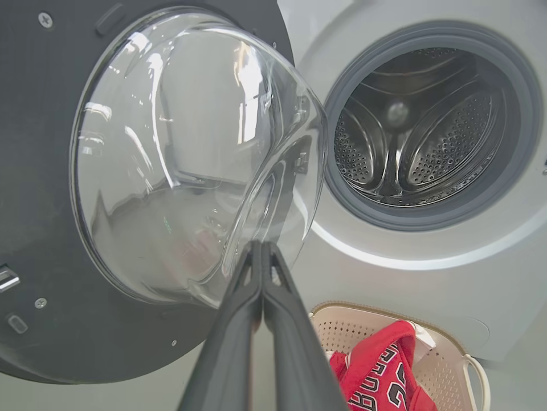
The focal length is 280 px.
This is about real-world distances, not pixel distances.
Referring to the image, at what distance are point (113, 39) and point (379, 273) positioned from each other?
1.775 ft

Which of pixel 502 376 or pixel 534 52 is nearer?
pixel 534 52

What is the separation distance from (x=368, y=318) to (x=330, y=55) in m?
0.464

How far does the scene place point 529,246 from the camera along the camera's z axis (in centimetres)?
44.6

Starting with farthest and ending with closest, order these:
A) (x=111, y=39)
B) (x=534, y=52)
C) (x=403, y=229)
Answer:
(x=403, y=229) > (x=534, y=52) > (x=111, y=39)

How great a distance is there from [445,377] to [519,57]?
47.2cm

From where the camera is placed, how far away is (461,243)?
1.602ft

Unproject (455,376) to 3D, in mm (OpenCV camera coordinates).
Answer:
(284, 266, 423)

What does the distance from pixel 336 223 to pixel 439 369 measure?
29.5 cm

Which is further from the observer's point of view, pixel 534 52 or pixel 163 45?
pixel 534 52

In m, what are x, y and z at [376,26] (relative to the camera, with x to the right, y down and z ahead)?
(0.146, -0.253, 0.406)

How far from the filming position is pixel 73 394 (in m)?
0.398

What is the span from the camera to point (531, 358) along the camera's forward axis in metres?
0.669

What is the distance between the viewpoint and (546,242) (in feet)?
1.423

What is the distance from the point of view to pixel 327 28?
0.414m

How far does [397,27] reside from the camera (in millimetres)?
402

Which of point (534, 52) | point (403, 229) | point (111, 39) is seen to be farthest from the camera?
point (403, 229)

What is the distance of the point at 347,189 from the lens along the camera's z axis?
1.692ft

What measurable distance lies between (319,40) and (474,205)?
1.173 feet

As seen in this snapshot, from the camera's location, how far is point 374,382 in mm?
418

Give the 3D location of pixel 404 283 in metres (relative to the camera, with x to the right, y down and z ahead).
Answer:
(0.252, 0.152, 0.539)

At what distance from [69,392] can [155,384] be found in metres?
0.135

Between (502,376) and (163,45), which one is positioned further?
(502,376)
